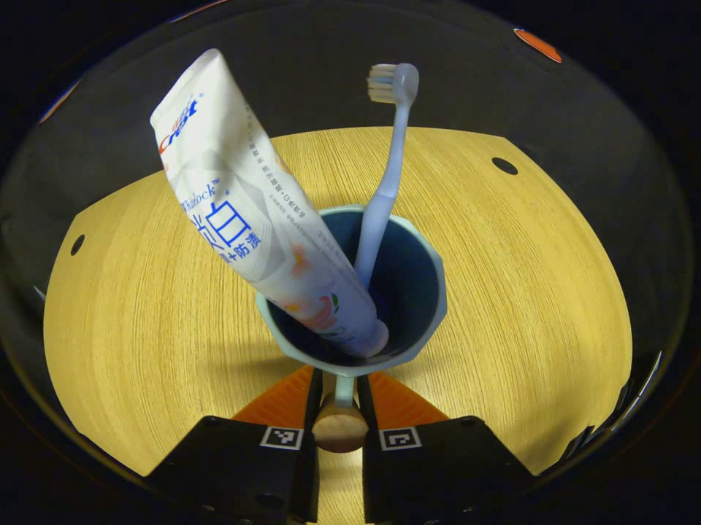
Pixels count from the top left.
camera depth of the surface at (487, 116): 14 inches
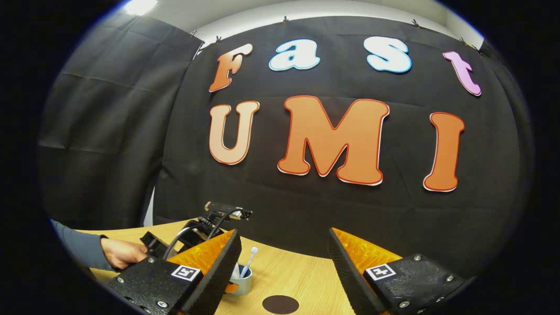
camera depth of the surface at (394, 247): 16 inches
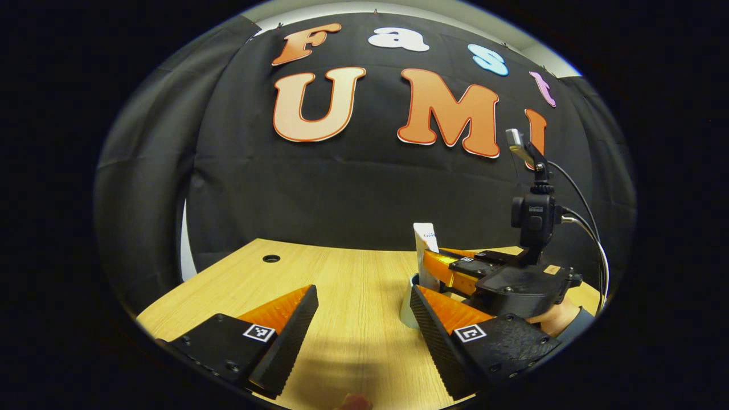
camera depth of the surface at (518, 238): 24 inches
